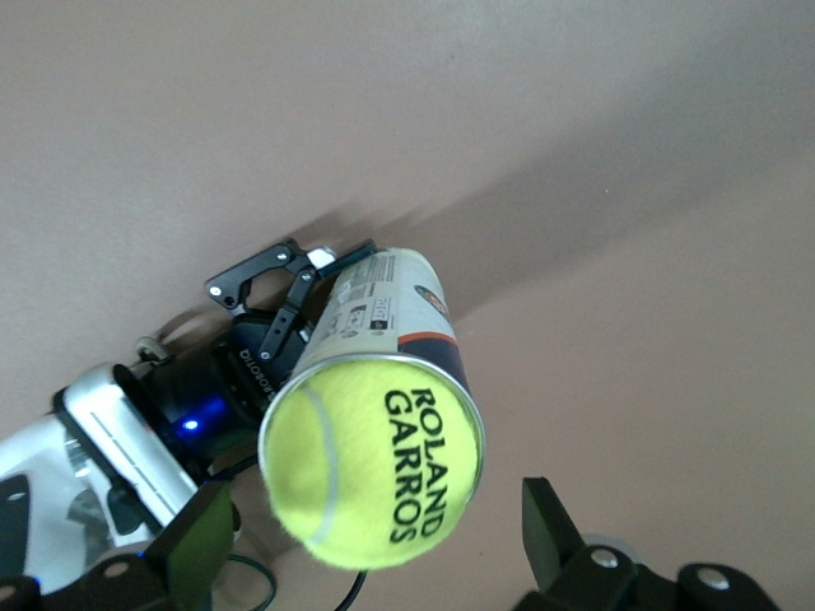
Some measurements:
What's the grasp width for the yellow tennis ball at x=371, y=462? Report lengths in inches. 2.6 in
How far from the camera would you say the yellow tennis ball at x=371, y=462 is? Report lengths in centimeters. 13.6 cm
